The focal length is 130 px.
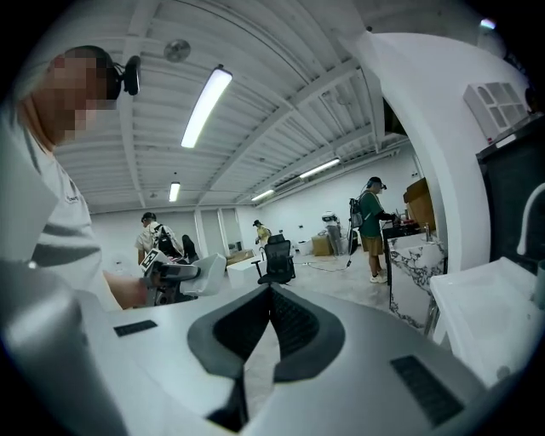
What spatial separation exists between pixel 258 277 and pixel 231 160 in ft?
8.119

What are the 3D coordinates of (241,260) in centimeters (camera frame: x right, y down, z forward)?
(-102.6, 133.5, 412.5)

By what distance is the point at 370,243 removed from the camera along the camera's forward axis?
63.08 inches

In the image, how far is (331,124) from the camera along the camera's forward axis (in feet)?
6.681

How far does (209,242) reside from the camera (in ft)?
14.797

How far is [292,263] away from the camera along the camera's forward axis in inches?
80.03

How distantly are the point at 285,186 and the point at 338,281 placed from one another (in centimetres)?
358.6

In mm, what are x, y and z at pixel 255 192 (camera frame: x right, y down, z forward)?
(-594, -988, 4591)

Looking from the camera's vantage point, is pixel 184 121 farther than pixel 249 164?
No

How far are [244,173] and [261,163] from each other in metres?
0.598

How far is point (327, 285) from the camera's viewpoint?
2.019 metres

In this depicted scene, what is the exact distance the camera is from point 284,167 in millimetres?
3620

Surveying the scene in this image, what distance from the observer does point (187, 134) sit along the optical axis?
49.88 inches

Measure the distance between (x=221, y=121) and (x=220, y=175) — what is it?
150.0cm

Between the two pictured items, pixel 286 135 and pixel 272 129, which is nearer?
pixel 272 129

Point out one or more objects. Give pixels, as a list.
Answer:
- sink (487, 317)

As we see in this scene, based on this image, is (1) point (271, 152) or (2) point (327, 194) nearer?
(1) point (271, 152)

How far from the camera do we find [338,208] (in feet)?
13.344
